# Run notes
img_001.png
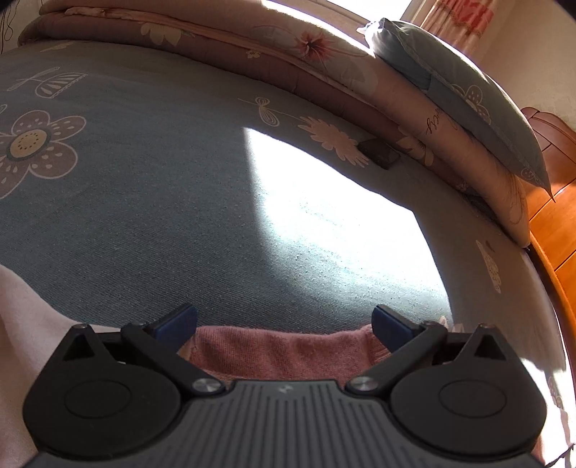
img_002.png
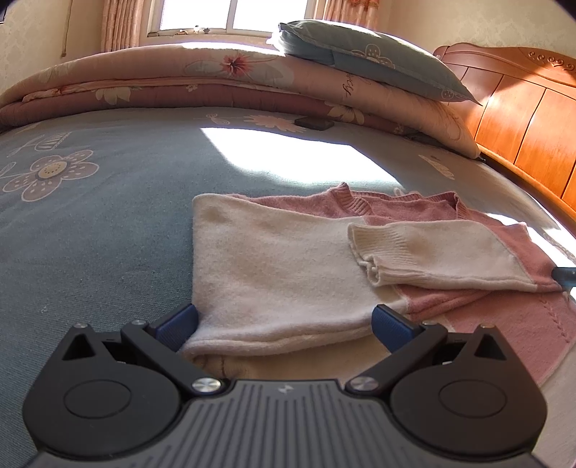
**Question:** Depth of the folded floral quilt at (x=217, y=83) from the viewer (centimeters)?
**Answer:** roughly 65.1 centimeters

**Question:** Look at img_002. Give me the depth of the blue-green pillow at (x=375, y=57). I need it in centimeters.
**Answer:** roughly 61.8 centimeters

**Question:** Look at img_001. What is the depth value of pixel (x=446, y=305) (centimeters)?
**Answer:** roughly 27.8 centimeters

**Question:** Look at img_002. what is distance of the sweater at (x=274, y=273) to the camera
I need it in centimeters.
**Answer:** roughly 17.8 centimeters

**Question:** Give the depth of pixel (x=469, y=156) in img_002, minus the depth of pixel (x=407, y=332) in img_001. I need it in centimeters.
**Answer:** 69.6 centimeters

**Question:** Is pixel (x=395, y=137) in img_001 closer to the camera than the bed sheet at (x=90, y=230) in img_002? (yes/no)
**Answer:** no

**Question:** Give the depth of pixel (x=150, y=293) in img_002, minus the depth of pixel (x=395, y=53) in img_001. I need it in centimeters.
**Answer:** -29.7 centimeters

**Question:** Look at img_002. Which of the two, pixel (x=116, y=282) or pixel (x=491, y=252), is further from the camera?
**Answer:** pixel (x=491, y=252)

